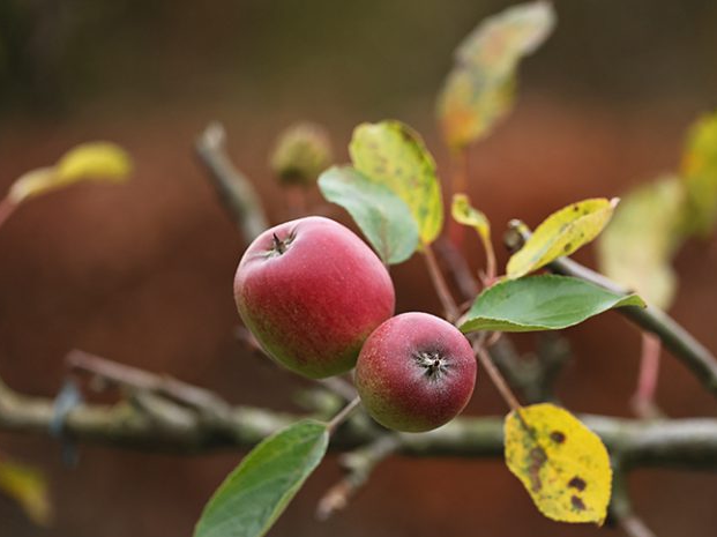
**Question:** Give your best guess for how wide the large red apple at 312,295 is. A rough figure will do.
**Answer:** 5 cm

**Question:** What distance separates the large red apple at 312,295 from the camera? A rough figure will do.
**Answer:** 48 cm

